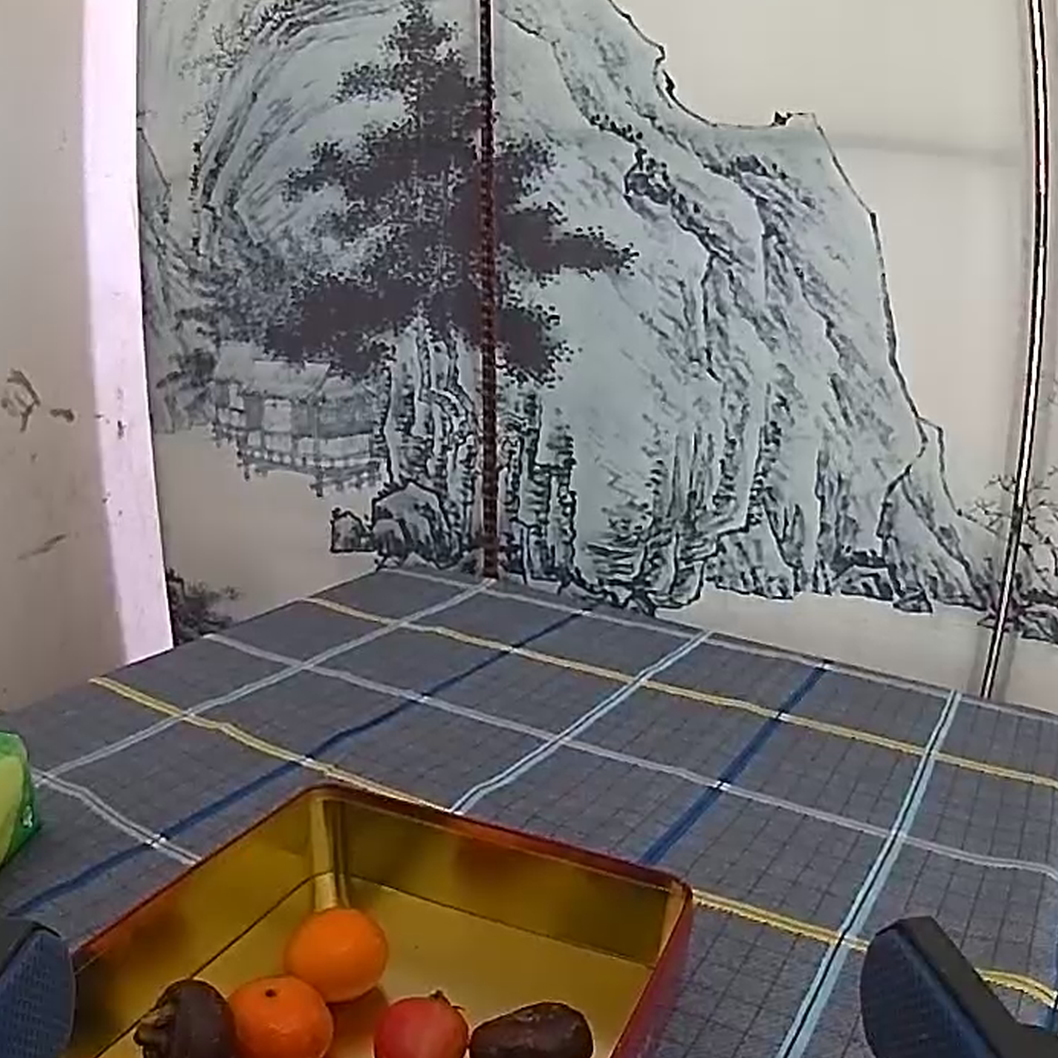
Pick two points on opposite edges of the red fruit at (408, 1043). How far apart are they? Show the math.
Physical span ≈ 3.1 cm
Edges: (373, 1043), (467, 1043)
Span in pixels = 467 - 373 = 94 px
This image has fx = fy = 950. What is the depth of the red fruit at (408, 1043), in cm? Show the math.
Distance from the camera = focal length * physical span / span in pixels = 950 * 3.1 / 94 = 31.3 cm
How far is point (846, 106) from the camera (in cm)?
63.0
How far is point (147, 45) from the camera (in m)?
0.928
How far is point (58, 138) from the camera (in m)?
0.982
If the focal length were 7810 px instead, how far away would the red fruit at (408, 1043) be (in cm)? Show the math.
Distance from the camera = focal length * physical span / span in pixels = 7810 * 3.1 / 94 = 257.6 cm
